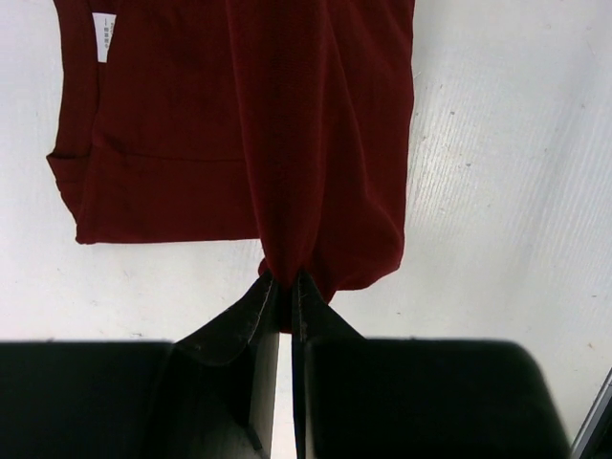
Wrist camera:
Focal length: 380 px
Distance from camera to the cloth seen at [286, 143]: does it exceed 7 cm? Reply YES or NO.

YES

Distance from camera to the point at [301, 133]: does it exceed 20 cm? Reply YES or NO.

NO

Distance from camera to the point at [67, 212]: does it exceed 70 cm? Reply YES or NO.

NO

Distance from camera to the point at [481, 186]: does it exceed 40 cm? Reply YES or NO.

NO

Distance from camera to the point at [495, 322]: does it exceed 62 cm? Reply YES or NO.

NO

